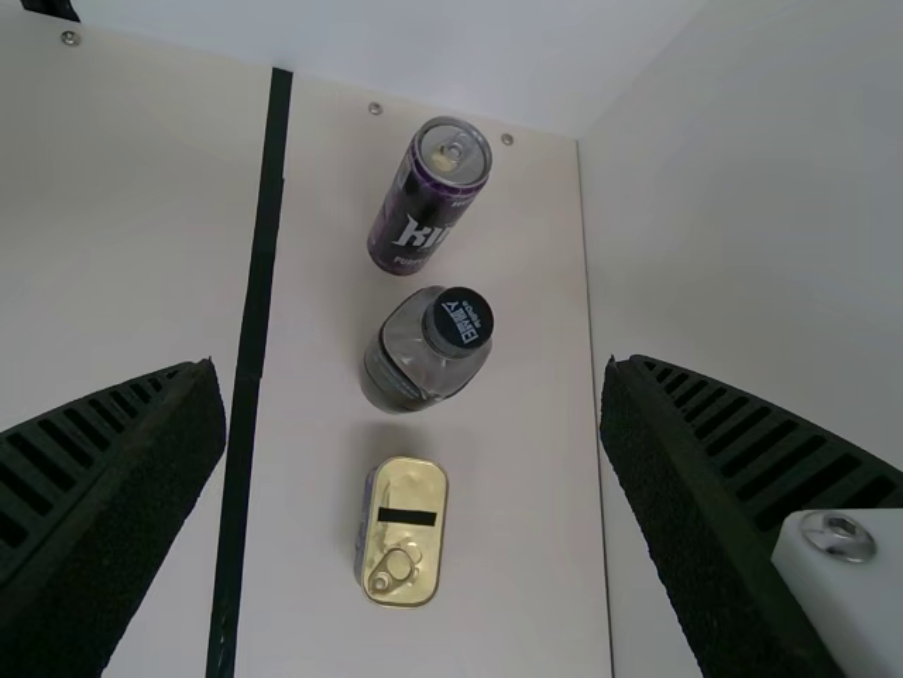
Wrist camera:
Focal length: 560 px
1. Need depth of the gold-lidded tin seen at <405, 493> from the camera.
roughly 15.8 inches
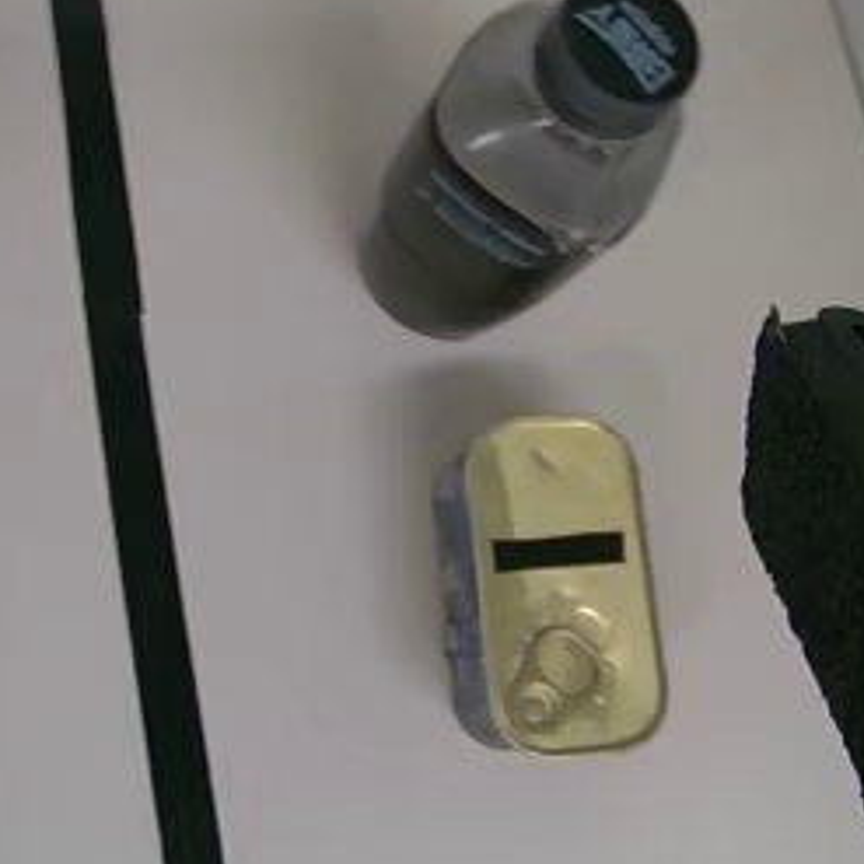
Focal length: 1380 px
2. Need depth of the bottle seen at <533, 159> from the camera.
roughly 14.3 inches
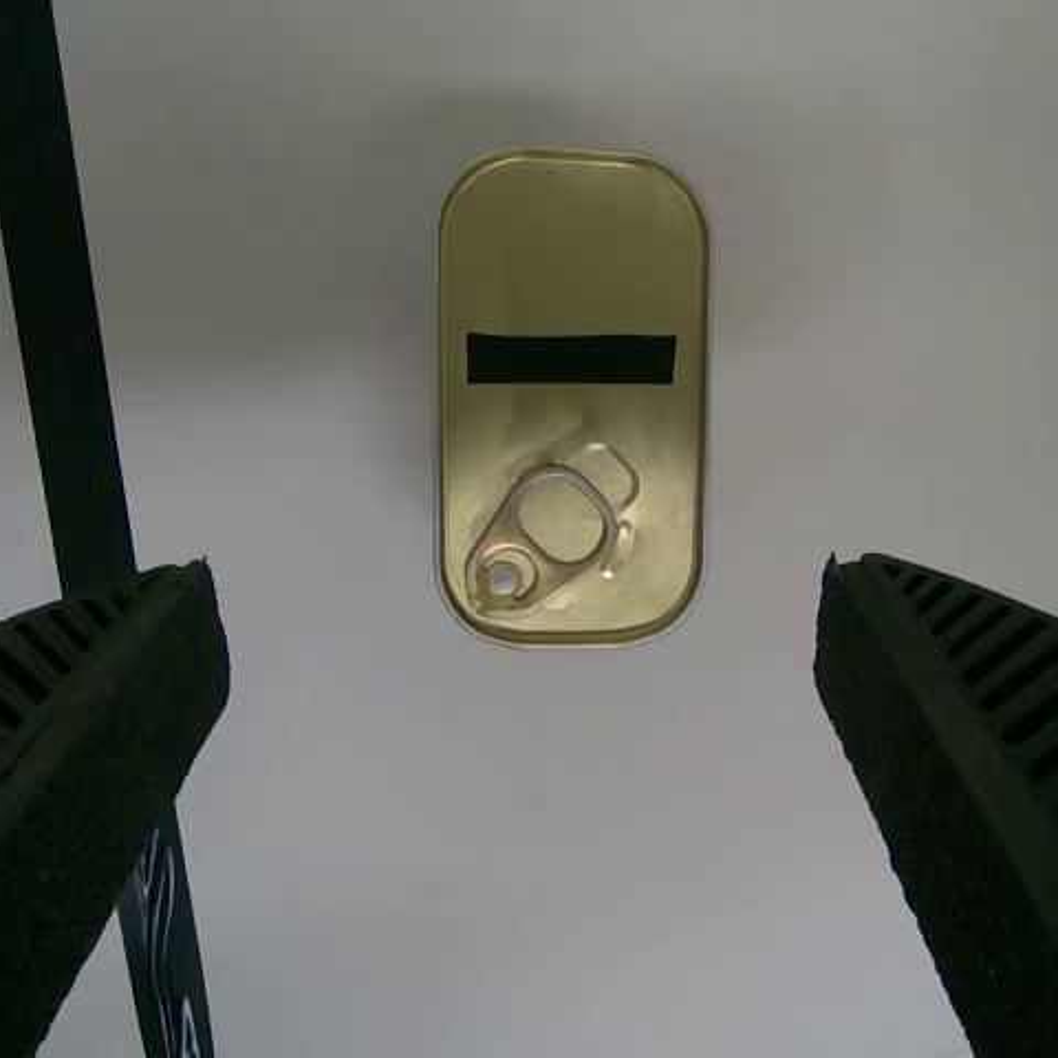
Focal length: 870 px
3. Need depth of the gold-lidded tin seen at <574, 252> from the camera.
roughly 6.9 inches
